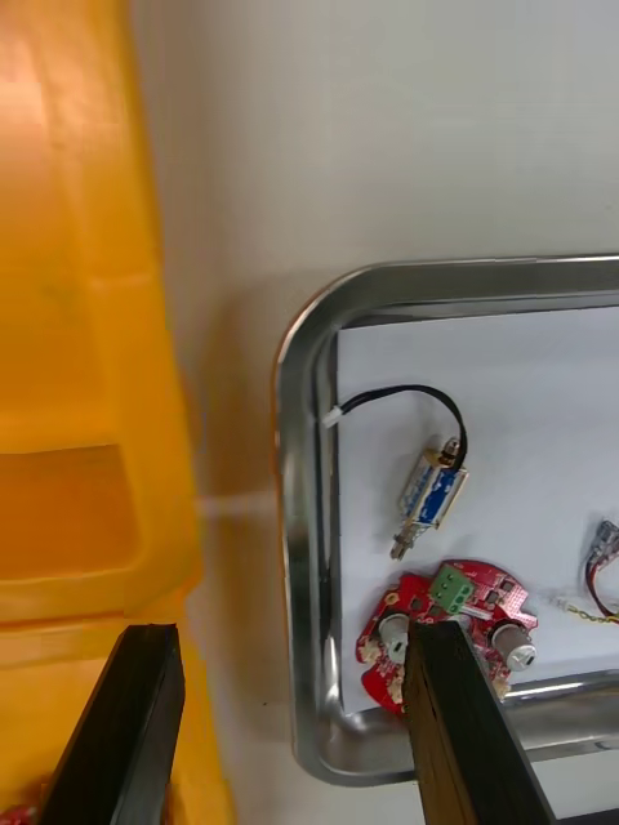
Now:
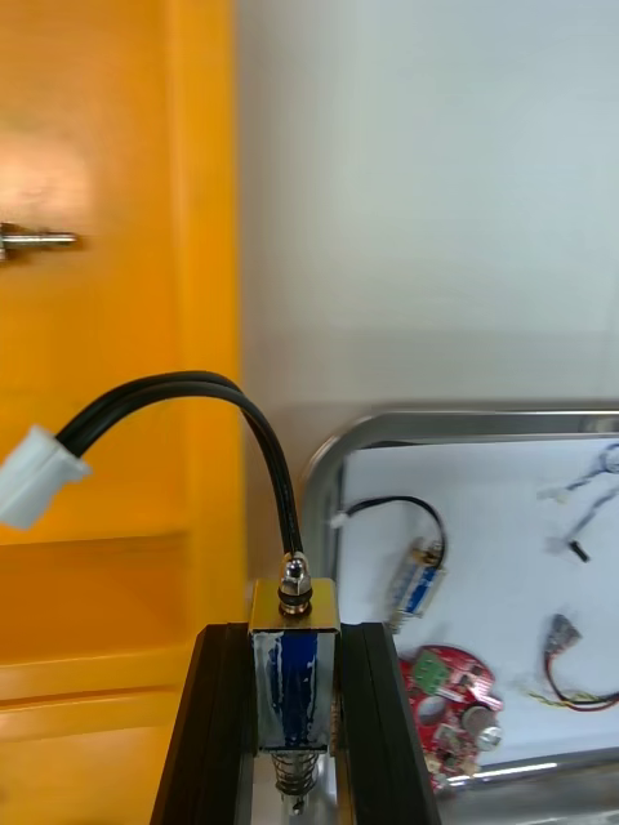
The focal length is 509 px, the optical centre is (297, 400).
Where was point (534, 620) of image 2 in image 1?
[575, 528]
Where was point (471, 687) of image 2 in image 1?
[500, 604]
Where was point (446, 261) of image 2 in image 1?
[456, 61]
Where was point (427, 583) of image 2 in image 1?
[444, 488]
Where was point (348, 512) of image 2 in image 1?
[344, 407]
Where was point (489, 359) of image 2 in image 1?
[517, 200]
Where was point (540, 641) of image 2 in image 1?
[583, 551]
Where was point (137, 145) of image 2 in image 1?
out of view
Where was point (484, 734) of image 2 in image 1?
[515, 652]
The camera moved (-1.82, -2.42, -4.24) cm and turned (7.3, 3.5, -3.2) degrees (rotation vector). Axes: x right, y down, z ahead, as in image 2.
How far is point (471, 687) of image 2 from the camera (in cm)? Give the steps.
Same point in image 1: (500, 604)
Lens distortion: small
With the camera's turn undone = (500, 604) rotated by (-7.3, -3.5, 3.2) degrees = (462, 689)
Shift in x = 462 - 471 = -9 px, too small to triangulate
Depth ≈ 27.9 cm
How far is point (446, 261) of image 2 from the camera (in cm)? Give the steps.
Same point in image 1: (456, 61)
Lens distortion: small
With the camera's turn undone = (456, 61) rotated by (-7.3, -3.5, 3.2) degrees = (428, 160)
Shift in y = 160 - 261 = -101 px
Pixels from centre = 160 - 400 = -240 px
Depth = (focal length * move down - pixels from centre * move ahead) / shift = (509 * (-2.42) - (-240) * (-4.24)) / (-101) = (-1231.78 - 1017.6) / (-101) = -2249.38 / (-101) = 22.3 cm
